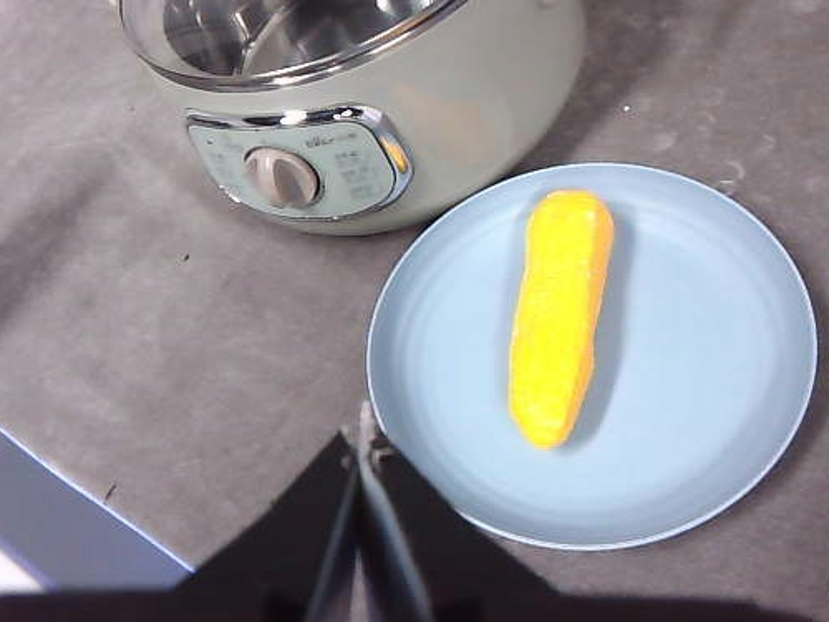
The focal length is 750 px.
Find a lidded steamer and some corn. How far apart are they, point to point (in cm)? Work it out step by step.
Lidded steamer: at (481, 90), depth ≈ 36.4 cm
Corn: at (557, 315), depth ≈ 34.0 cm
Offset across the image ≈ 11.4 cm
Depth offset = 36.4 - 34.0 = 2.4 cm
Straight-line distance = √(offset across the image² + depth offset²) = √(11.4² + 2.4²) = 11.6 cm
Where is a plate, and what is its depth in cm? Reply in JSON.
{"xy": [712, 405], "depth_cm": 33.0}
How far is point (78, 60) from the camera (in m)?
0.670
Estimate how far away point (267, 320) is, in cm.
44.5
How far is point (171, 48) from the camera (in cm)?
40.7
